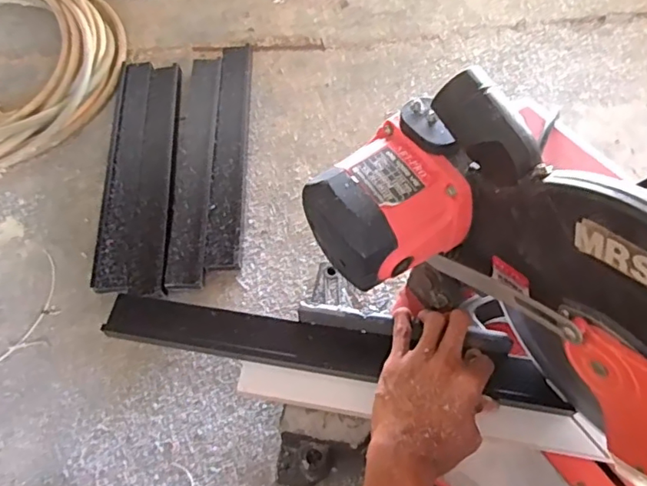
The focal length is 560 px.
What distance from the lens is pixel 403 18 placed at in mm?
894

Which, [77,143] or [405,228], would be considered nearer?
[405,228]

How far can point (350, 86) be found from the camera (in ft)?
2.74

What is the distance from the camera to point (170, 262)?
0.69 meters

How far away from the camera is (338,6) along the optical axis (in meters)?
0.92

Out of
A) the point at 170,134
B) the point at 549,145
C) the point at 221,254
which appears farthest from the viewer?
the point at 170,134

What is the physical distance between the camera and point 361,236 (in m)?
0.42

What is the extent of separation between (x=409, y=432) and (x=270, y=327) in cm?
17.5

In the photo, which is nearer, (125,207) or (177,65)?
(125,207)

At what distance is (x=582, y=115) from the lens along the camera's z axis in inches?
30.64

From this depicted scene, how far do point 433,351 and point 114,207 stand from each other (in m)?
0.47

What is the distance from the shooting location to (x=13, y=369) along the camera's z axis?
2.140 ft

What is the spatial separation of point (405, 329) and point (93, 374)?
375mm

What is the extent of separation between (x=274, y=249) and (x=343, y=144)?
0.626 feet

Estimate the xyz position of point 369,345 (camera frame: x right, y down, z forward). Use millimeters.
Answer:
(46, 103, 558)

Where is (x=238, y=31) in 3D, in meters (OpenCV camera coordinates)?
(-0.137, -0.341, 0.898)

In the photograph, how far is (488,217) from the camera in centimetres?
43.2

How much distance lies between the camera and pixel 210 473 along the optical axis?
0.59 meters

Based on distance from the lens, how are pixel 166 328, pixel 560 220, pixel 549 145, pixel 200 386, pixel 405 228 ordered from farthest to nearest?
pixel 200 386 → pixel 166 328 → pixel 549 145 → pixel 405 228 → pixel 560 220

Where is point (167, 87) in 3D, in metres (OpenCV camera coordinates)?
(-0.233, -0.233, 0.834)

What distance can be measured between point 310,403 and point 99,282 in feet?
1.05

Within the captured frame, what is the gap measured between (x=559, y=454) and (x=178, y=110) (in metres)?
0.65

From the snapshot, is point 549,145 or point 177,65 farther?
point 177,65
